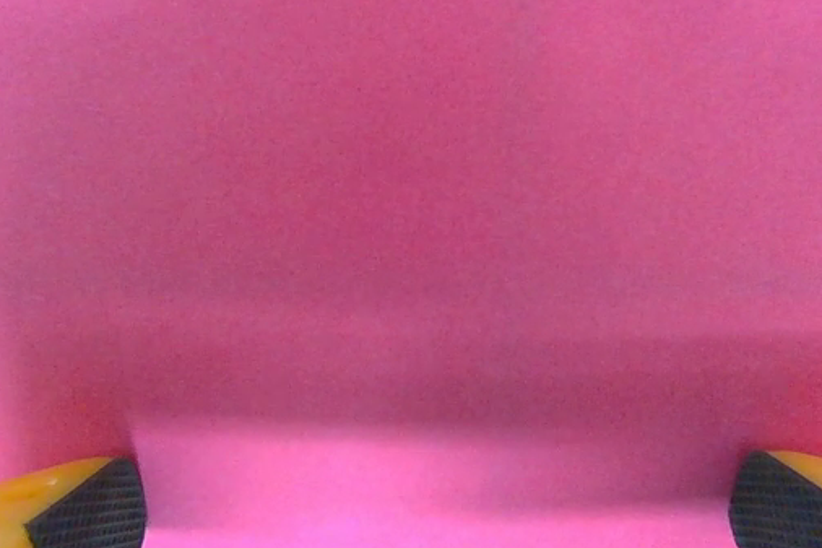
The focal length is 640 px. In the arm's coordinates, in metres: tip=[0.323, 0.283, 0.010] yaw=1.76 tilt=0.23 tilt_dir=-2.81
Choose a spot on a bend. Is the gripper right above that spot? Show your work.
Bend: at (437, 545)
Spot straight below the gripper: (437, 485)
Gap right in the image ≈ -0.001 m
Gap up in the image ≈ -0.010 m
Image right, in the arm's axes = (cos(yaw), sin(yaw)) = (cos(1.76), sin(1.76)) = (-0.188, 0.982)
Image up, in the arm's axes = (-sin(yaw), cos(yaw)) = (-0.982, -0.188)
Move = gap right * image right + gap up * image up = -0.001 * (-0.188, 0.982) + (-0.010) * (-0.982, -0.188) = (0.010, 0.001) m
New position = tip + move = (0.323, 0.283) + (0.010, 0.001) = (0.333, 0.284) m
Distance to move = sqrt(0.010^2 + 0.001^2) = 0.010 m
Lined up (within 0.02 m)? 0.010 < 0.02, so yes
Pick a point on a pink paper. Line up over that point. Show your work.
Pink paper: at (424, 179)
Spot straight below the gripper: (437, 485)
Gap right in the image ≈ -0.002 m
Gap up in the image ≈ 0.045 m
Image right, in the arm's axes = (cos(yaw), sin(yaw)) = (cos(1.76), sin(1.76)) = (-0.188, 0.982)
Image up, in the arm's axes = (-sin(yaw), cos(yaw)) = (-0.982, -0.188)
Move = gap right * image right + gap up * image up = -0.002 * (-0.188, 0.982) + 0.045 * (-0.982, -0.188) = (-0.044, -0.010) m
New position = tip + move = (0.323, 0.283) + (-0.044, -0.010) = (0.279, 0.273) m
Distance to move = sqrt((-0.044)^2 + (-0.010)^2) = 0.045 m
Already lined up (within 0.02 m)? 0.045 >= 0.02, so no
